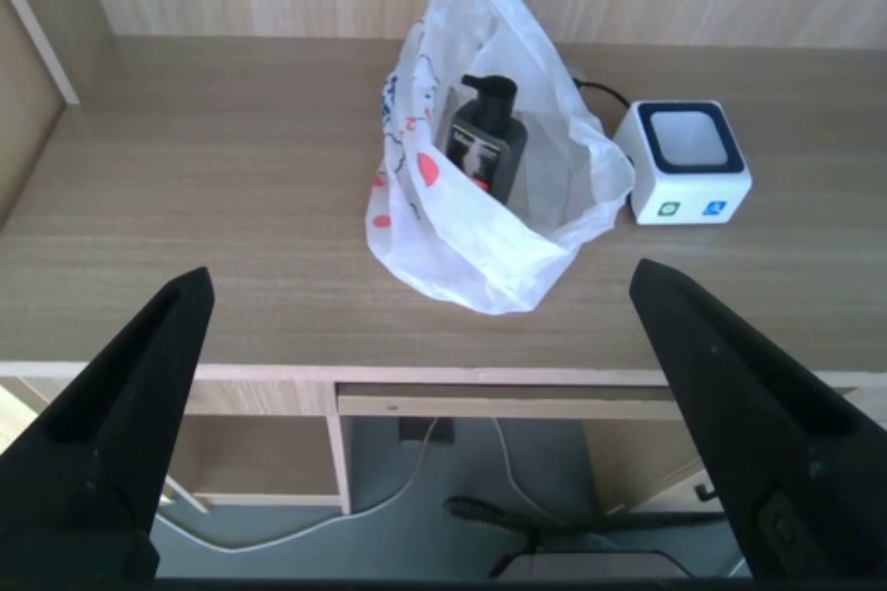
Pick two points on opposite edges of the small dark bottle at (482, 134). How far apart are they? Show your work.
Real size ≈ 6.2 cm
Edge pixels: (451, 126), (524, 145)
Size in pixels = √((524 - 451)² + (145 - 126)²) = 75 px
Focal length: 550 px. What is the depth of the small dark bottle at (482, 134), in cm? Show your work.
Depth = focal length × real size / size in pixels = 550 × 6.2 / 75 = 45.5 cm
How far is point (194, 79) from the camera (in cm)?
62.8
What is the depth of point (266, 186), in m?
0.53
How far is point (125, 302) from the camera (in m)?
0.46
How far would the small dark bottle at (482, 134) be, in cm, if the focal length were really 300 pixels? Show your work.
Depth = focal length × real size / size in pixels = 300 × 6.2 / 75 = 24.8 cm
